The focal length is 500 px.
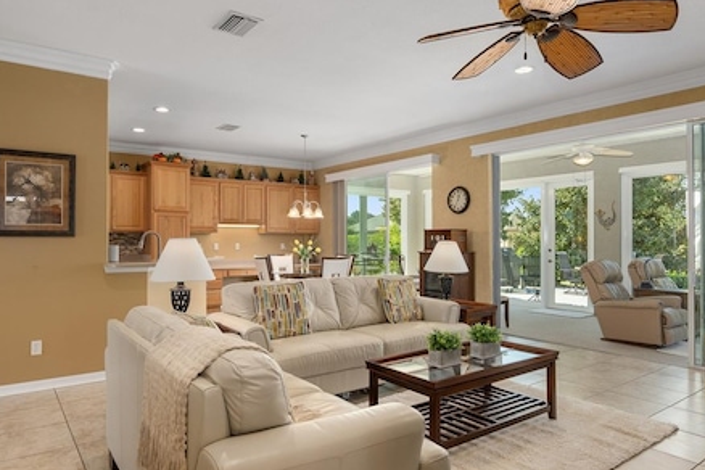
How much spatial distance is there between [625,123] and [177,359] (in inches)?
202

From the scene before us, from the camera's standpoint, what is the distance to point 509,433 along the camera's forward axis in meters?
3.24

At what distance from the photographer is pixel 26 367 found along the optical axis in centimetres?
402

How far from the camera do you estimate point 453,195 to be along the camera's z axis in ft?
23.1

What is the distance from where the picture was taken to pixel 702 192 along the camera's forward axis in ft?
16.1

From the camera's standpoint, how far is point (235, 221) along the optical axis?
28.5 feet

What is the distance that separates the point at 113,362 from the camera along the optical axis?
2.58 m

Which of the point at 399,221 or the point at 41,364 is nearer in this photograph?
the point at 41,364

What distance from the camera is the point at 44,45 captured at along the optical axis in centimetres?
393

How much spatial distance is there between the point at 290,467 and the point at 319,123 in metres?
5.54

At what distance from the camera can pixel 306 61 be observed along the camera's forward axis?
4.37 m

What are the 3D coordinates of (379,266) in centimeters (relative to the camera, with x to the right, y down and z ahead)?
(45, 55, 883)

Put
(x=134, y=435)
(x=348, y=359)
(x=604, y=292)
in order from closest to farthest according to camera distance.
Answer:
1. (x=134, y=435)
2. (x=348, y=359)
3. (x=604, y=292)

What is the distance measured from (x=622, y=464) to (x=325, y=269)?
417cm

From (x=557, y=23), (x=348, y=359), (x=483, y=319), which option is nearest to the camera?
(x=557, y=23)

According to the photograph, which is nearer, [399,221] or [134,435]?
[134,435]

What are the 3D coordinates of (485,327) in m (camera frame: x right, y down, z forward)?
(0.91, 0.64, 3.50)

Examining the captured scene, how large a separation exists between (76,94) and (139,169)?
392 centimetres

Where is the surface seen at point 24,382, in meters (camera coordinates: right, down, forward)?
(-2.68, 1.20, 4.01)

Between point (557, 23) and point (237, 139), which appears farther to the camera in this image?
point (237, 139)

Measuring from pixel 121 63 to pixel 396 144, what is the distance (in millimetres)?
4433

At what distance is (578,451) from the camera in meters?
2.99

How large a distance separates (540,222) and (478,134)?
3.45m
